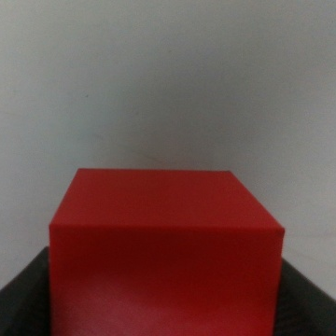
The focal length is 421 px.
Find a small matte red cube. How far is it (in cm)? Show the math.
Position in the image: (163, 252)
Opposite edges: (49, 252), (281, 252)
Size in the image = 281 - 49 = 232 px
Actual size ≈ 5.1 cm
Depth = focal length * actual size / size in the image = 421 * 5.1 / 232 = 9.3 cm
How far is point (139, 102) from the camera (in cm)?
15.7
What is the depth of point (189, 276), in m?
0.092
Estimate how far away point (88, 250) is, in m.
0.091
